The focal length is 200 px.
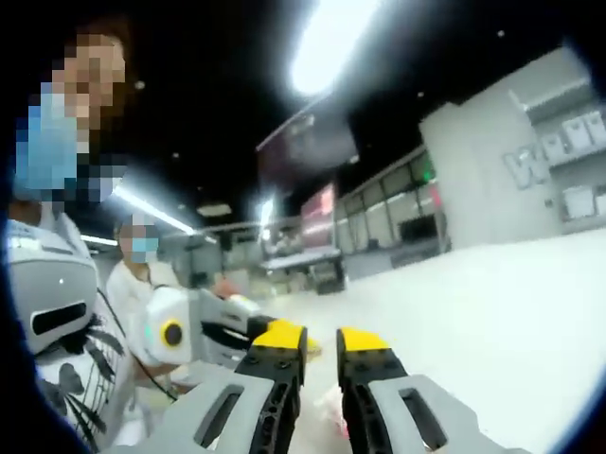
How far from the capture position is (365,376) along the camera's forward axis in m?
0.053

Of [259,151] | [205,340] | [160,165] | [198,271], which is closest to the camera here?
[205,340]

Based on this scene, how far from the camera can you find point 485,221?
6.585 feet

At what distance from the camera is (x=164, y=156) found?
7.374 feet

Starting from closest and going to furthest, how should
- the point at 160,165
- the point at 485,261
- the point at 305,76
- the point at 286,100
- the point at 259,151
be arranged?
the point at 485,261 < the point at 259,151 < the point at 305,76 < the point at 286,100 < the point at 160,165

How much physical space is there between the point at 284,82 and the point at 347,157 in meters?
1.889

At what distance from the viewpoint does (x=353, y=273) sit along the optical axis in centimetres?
272.6

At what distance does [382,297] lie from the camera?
18.74 inches

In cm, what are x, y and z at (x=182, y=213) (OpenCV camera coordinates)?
(-326.6, -55.3, 408.2)

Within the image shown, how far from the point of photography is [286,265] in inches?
25.16

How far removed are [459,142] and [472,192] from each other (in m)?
0.789

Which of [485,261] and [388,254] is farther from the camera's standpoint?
[388,254]

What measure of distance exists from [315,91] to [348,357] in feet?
8.591

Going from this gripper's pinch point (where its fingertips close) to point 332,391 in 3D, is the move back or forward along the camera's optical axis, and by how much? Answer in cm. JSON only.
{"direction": "forward", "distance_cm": 3.2}

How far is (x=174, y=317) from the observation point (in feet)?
0.433

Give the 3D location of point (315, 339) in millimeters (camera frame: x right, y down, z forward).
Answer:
(-1, 172, 302)

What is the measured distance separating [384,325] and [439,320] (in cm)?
9.6

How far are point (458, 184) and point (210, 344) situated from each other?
319.2cm

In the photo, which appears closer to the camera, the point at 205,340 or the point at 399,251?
the point at 205,340

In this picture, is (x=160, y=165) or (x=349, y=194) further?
(x=349, y=194)

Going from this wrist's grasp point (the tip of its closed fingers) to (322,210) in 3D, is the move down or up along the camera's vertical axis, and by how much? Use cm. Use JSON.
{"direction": "up", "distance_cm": 15.7}

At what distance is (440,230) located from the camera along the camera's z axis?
2.596 metres

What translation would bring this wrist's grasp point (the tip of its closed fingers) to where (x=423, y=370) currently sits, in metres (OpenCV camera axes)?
(0.103, 0.088, 0.027)

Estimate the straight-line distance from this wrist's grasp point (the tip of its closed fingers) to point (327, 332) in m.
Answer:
0.226

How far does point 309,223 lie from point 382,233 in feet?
12.686

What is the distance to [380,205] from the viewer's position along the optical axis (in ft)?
14.696

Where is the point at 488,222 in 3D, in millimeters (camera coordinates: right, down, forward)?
(2329, -178, 1971)
